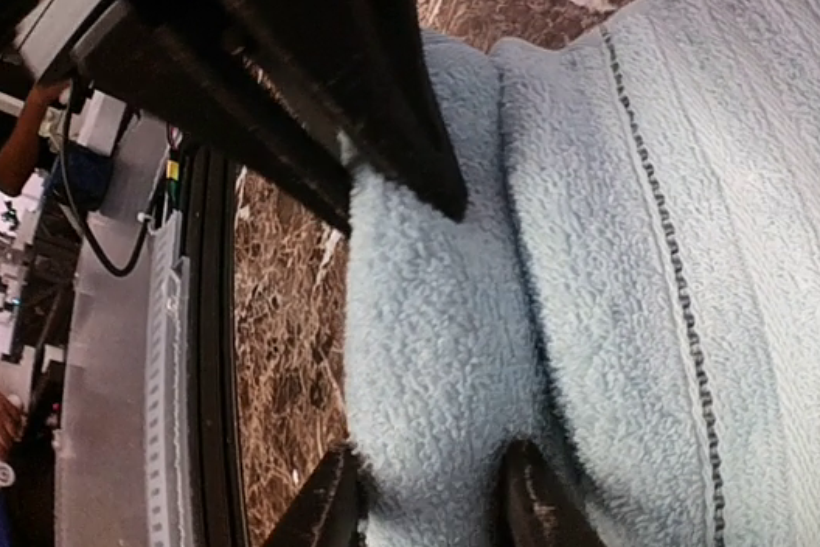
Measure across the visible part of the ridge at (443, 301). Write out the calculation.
Real size ≈ 3.4 cm
Edges: (347, 313), (526, 291)
Size in pixels = √((526 − 347)² + (313 − 291)²) = 180 px
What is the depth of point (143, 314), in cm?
34.5
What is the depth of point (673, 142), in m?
0.10
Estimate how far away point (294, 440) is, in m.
0.18
